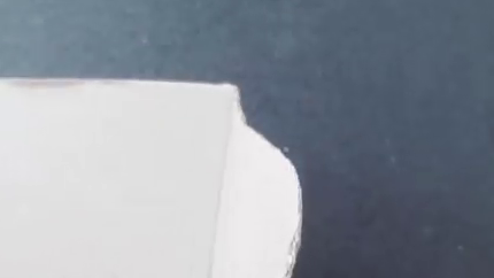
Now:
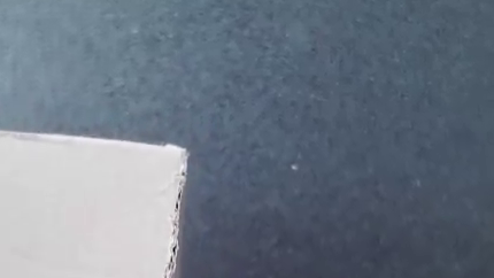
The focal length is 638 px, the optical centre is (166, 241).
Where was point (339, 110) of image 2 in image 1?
[325, 104]
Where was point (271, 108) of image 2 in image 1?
[267, 103]
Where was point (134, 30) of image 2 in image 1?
[147, 40]
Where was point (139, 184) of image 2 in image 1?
[191, 118]
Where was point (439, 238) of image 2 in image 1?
[413, 204]
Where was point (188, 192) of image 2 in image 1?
hidden
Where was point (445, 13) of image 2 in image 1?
[412, 26]
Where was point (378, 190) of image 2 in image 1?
[360, 166]
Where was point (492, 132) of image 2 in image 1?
[454, 120]
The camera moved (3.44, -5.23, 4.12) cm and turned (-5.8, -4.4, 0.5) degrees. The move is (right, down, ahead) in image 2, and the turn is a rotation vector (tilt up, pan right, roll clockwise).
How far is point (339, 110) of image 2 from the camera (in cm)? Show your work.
Match in image 1: (325, 104)
Lens distortion: too large to triangulate
Estimated depth ≈ 29.7 cm
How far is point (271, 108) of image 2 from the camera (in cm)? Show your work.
Match in image 1: (267, 103)
Lens distortion: too large to triangulate
Estimated depth ≈ 30.8 cm
